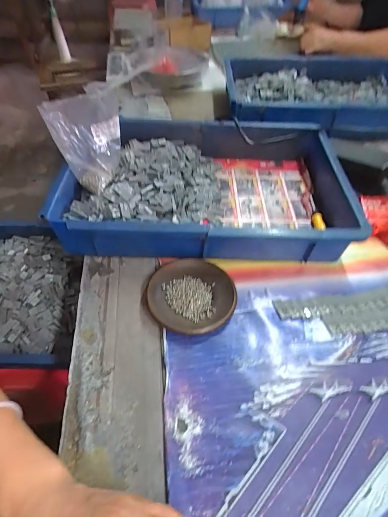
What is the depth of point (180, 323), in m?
0.404
